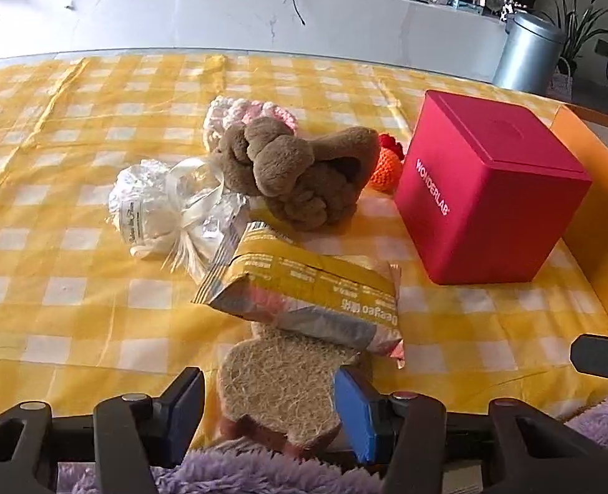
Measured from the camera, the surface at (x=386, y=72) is 69.9cm away.
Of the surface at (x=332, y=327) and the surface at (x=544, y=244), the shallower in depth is the surface at (x=332, y=327).
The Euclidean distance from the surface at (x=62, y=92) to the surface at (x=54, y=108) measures 5.2cm.
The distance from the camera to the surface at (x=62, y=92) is 52.7cm.
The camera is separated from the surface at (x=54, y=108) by 49.1cm.
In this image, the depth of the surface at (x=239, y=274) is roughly 26.0cm.
